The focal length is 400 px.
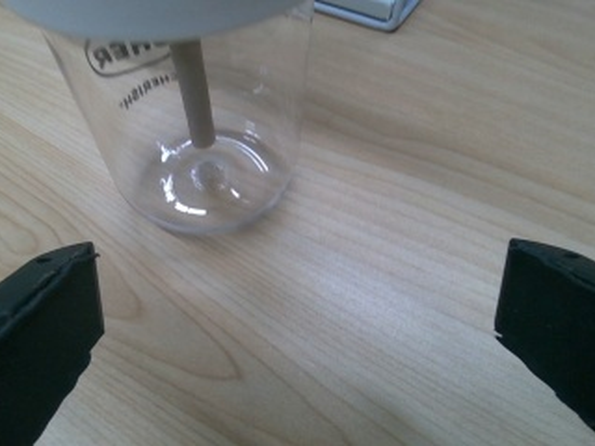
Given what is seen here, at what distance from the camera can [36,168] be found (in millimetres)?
165

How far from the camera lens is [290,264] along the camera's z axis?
149 mm

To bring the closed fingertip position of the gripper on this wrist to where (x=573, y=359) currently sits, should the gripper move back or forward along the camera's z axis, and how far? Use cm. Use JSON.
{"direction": "back", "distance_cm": 3.9}

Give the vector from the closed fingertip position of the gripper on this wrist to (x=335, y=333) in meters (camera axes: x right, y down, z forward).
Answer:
(0.014, 0.028, 0.023)

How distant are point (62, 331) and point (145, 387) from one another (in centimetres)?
6.4

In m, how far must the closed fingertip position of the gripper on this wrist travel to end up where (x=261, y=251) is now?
0.04

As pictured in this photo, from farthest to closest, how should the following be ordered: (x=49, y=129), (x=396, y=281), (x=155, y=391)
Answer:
(x=49, y=129) > (x=396, y=281) > (x=155, y=391)

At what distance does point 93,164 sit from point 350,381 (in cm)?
13.5

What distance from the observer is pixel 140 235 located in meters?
0.15

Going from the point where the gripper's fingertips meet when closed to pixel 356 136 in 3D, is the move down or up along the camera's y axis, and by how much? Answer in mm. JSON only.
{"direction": "up", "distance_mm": 48}

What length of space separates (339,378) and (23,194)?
144 millimetres

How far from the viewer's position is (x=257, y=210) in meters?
0.16

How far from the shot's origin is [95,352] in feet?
0.41

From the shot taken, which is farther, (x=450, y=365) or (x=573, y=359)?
(x=450, y=365)

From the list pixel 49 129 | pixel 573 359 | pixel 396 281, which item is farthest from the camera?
pixel 49 129

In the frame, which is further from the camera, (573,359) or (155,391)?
(155,391)

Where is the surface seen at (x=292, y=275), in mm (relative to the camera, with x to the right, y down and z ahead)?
(-2, 19, 146)

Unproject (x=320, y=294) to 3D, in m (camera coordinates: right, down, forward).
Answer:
(0.008, 0.025, 0.143)

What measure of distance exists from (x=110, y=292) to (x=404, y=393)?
10.3cm

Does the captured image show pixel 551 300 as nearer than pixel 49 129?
Yes

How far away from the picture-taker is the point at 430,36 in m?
0.23

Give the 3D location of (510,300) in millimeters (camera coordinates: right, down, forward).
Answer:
(42, 16, 85)

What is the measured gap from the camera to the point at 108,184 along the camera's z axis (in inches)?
6.40

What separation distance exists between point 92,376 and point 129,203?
6.7 centimetres

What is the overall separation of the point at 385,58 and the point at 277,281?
0.469 ft

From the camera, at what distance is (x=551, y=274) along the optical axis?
0.08 metres

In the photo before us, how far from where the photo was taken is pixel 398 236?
0.16 m
